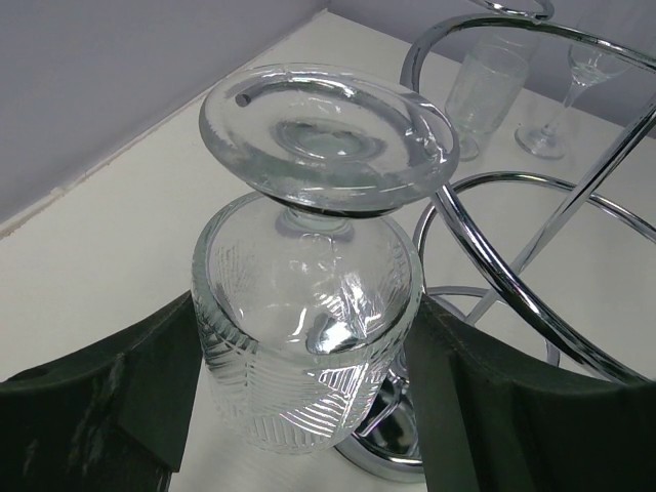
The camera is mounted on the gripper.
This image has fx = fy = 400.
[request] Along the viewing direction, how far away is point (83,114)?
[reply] 36.1 centimeters
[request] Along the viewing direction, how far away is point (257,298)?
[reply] 11.5 centimeters
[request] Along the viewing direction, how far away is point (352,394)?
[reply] 11.9 centimeters
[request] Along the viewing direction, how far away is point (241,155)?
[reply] 8.7 centimeters
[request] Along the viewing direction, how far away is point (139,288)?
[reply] 31.8 centimeters
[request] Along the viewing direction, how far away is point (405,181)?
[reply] 8.8 centimeters
